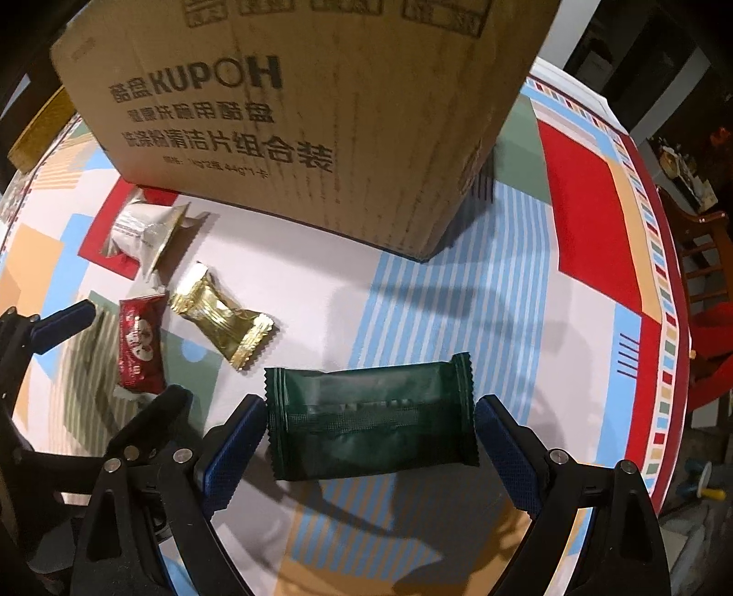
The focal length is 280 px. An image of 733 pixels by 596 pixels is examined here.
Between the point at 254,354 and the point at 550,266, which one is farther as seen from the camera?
the point at 550,266

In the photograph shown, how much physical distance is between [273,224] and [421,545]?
18.8 centimetres

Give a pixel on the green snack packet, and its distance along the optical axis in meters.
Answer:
(371, 421), 0.113 meters

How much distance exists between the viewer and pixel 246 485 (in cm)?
11.0

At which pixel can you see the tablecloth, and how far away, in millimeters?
(458, 298), 140 millimeters

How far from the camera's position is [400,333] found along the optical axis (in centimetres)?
13.3

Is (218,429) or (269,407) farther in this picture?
(269,407)

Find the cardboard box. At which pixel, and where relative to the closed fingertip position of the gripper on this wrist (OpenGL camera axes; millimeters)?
[320,114], offset (-16, 96, 61)

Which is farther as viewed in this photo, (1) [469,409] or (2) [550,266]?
(2) [550,266]

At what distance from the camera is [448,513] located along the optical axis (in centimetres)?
11.2

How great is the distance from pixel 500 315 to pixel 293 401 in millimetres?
111

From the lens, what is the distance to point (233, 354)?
12.1cm

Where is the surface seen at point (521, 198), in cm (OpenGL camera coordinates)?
(10.3, 8.0, -16.1)

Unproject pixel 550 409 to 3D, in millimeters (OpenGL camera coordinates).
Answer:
(100, -52, -128)

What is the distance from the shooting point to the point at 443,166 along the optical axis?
2.94 inches

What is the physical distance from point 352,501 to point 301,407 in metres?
0.052

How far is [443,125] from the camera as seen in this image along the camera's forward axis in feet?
0.198

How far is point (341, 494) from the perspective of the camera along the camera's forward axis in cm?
11.2

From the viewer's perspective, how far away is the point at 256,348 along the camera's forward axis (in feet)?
0.415

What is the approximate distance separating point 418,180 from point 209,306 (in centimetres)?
10.9
